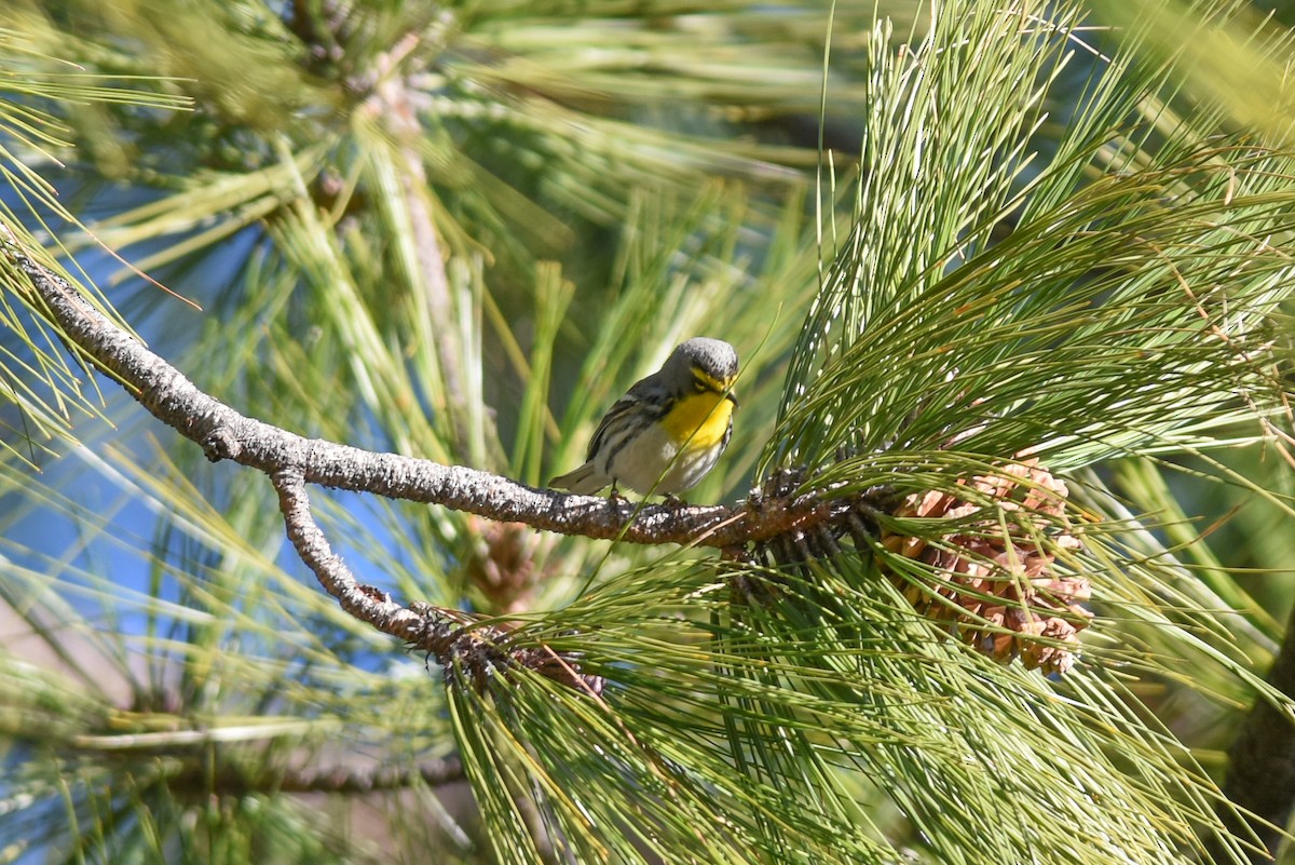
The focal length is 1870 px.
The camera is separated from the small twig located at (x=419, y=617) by 30 in.
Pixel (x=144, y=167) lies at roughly 43 in from the camera.
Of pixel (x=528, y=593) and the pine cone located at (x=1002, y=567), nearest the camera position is the pine cone located at (x=1002, y=567).
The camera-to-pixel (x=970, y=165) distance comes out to 31 in.
